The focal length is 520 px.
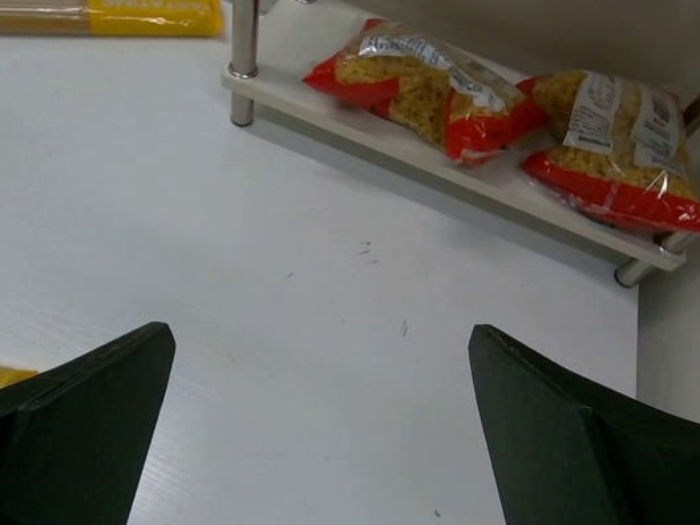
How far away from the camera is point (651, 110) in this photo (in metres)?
0.514

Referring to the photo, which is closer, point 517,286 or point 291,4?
point 517,286

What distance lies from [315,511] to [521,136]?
14.89 inches

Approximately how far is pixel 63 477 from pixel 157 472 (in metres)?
0.328

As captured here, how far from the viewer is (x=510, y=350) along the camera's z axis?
0.117 m

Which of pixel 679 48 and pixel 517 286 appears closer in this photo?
pixel 517 286

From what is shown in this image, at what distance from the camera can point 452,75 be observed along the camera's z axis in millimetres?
445

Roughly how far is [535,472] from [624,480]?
0.032m

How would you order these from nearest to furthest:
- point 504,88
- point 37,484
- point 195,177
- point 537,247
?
point 37,484 < point 504,88 < point 195,177 < point 537,247

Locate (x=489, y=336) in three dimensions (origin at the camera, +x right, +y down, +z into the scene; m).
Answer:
(0.035, 0.019, 0.132)

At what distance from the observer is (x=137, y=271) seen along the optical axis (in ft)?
1.519

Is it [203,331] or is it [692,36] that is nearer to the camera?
[203,331]

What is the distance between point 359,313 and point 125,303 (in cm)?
20.7

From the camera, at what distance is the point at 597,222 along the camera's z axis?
511mm

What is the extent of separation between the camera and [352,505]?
39.8 centimetres

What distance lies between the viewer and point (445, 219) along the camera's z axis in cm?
56.5

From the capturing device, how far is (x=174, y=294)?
0.459 metres

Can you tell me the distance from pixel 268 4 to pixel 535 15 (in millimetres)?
342

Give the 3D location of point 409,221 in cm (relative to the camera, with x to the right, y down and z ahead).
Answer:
(6.3, -4.3, 55.4)

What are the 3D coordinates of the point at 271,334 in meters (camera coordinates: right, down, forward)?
(-0.069, 0.063, 0.457)

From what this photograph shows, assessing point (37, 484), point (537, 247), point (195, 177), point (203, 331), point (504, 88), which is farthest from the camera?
point (537, 247)

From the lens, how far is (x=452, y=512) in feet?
1.343
